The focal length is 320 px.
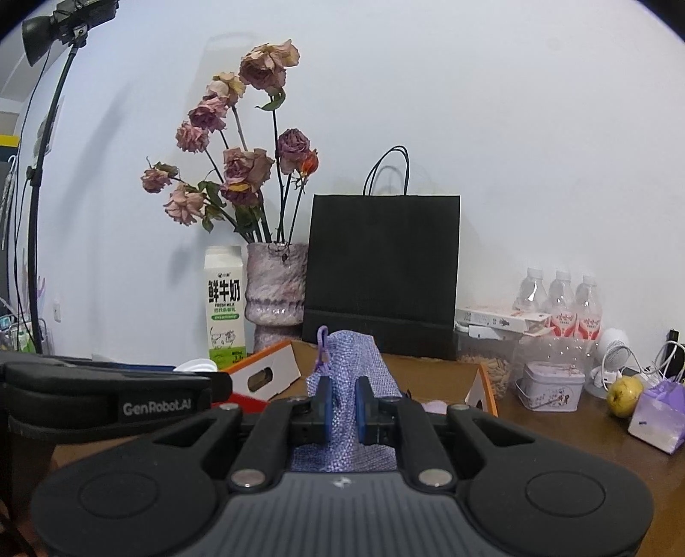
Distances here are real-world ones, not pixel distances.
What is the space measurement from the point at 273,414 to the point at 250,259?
50.9 centimetres

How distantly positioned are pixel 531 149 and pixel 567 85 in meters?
0.217

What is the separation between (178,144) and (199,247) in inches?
11.67

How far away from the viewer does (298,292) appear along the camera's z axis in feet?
1.837

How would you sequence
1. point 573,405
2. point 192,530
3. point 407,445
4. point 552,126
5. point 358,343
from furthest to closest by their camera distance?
point 552,126 → point 573,405 → point 358,343 → point 407,445 → point 192,530

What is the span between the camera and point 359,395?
0.114 m

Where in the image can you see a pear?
(623, 396)

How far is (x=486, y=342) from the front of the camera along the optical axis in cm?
47.6

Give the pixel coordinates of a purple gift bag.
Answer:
[657, 418]

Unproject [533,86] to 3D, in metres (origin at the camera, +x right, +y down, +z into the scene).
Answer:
(0.398, -0.468, 0.455)

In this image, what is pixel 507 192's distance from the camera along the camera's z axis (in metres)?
0.519

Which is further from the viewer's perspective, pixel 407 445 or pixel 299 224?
pixel 299 224

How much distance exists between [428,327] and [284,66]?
1.463 ft

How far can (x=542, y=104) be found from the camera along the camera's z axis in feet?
1.503

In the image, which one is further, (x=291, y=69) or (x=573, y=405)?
(x=291, y=69)

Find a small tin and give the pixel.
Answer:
(549, 386)

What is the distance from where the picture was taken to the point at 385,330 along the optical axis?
0.510 metres

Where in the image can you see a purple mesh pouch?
(351, 364)

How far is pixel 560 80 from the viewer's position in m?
0.429

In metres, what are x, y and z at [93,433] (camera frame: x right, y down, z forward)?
(-0.074, 0.037, 0.067)

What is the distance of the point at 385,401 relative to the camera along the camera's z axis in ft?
0.334
